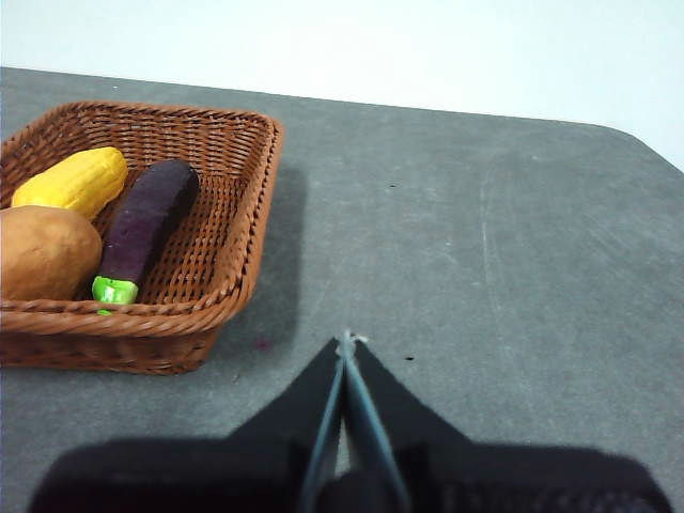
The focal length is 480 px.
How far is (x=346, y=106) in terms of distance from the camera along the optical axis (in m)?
0.69

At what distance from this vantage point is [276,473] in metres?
0.05

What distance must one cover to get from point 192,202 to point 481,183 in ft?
0.98

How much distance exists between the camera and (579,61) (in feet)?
2.19

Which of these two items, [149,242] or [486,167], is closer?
[149,242]

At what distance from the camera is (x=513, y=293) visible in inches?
14.07

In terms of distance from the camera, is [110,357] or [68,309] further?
[110,357]

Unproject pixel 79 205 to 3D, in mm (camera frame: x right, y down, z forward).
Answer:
(-178, -32, 319)

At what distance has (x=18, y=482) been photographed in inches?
8.19

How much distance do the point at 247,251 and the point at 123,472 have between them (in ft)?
0.73

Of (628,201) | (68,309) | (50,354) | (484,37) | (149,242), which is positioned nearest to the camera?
(68,309)

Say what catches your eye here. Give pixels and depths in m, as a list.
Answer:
- eggplant [144,228]: 0.302 m
- corn cob [74,180]: 0.329 m
- potato [44,250]: 0.246 m

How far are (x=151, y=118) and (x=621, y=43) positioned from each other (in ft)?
2.00

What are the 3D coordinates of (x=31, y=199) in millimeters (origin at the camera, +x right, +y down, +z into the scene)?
(-195, -34, 296)

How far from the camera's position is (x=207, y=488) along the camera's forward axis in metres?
0.05

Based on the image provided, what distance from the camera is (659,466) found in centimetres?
24.8

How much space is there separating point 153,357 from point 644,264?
387 mm

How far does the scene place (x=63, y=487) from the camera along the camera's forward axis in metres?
0.05
